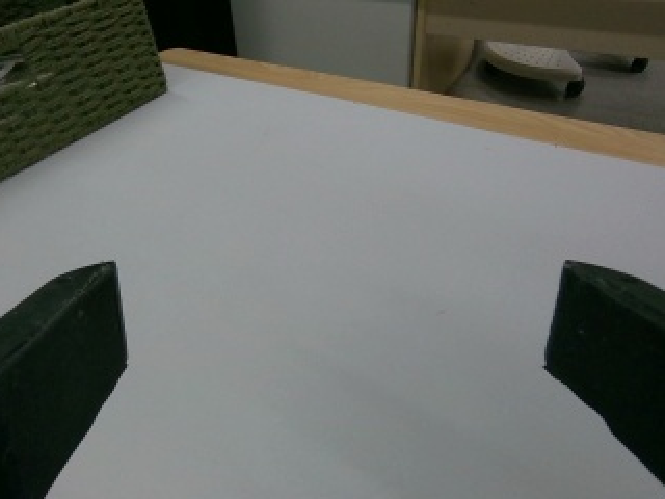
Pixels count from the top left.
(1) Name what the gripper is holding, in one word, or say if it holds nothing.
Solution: Nothing
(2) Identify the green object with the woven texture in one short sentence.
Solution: It is a green woven basket.
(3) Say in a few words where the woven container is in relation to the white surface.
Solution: On its far left corner.
(4) For this image, determine the depth of the basket at (11, 125).
Solution: 403 millimetres
